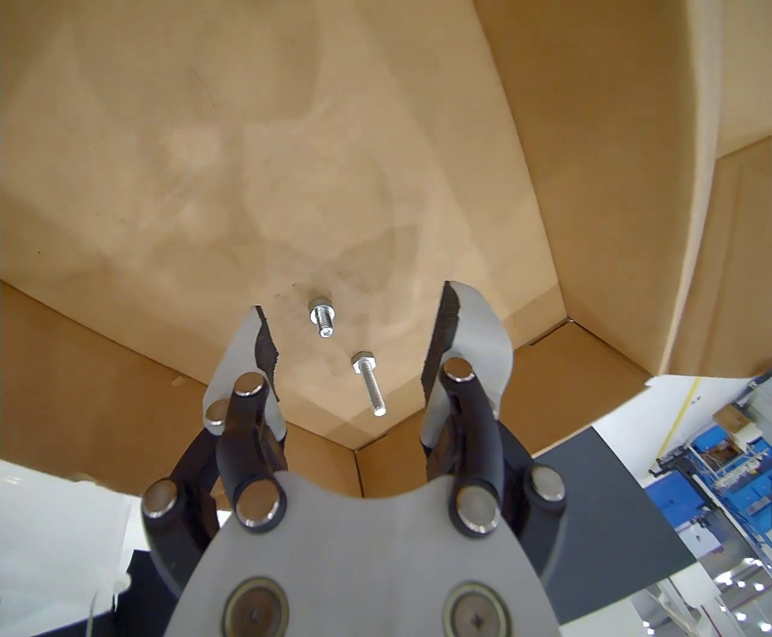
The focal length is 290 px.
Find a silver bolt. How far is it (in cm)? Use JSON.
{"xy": [363, 361], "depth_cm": 17.7}
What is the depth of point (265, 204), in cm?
11.6
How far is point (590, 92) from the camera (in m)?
0.09
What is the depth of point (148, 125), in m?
0.09
